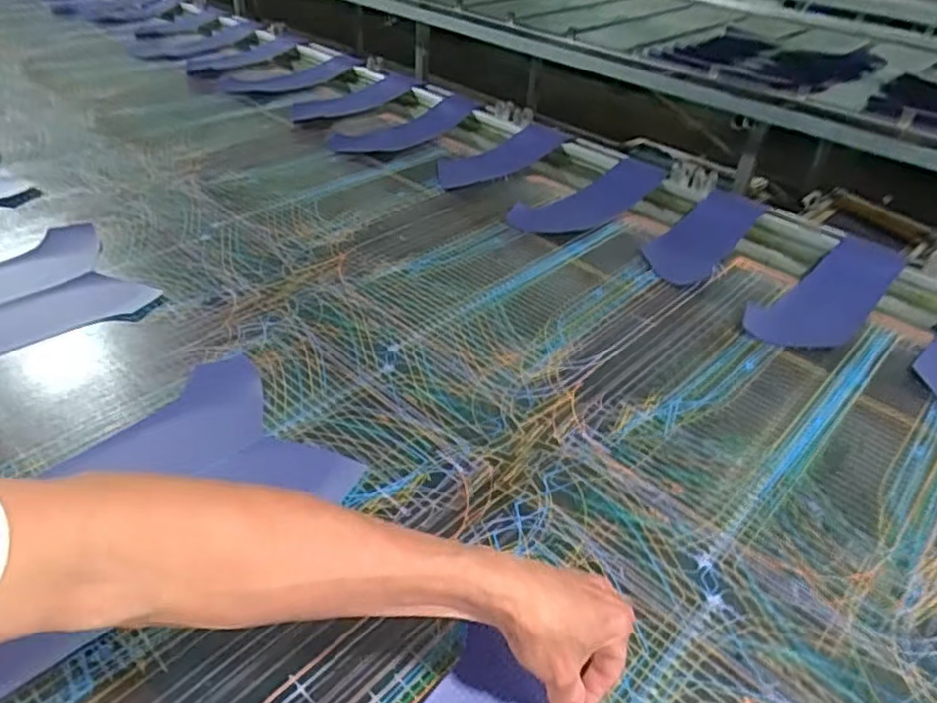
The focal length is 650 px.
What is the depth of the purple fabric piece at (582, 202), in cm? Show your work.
Edge pixels: (520, 230), (664, 171)
Real span ~ 25.8 cm
Span in the image = sqrt((664 - 520)**2 + (230 - 171)**2) = 156 px
Distance = focal length * real span / span in the image = 650 * 25.8 / 156 = 107.5 cm
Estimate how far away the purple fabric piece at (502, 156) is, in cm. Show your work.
Edge pixels: (437, 182), (563, 133)
Real span ~ 24.3 cm
Span in the image = sqrt((563 - 437)**2 + (182 - 133)**2) = 135 px
Distance = focal length * real span / span in the image = 650 * 24.3 / 135 = 117.0 cm
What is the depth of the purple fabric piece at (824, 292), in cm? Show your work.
Edge pixels: (766, 342), (897, 251)
Real span ~ 21.1 cm
Span in the image = sqrt((897 - 766)**2 + (342 - 251)**2) = 160 px
Distance = focal length * real span / span in the image = 650 * 21.1 / 160 = 85.7 cm
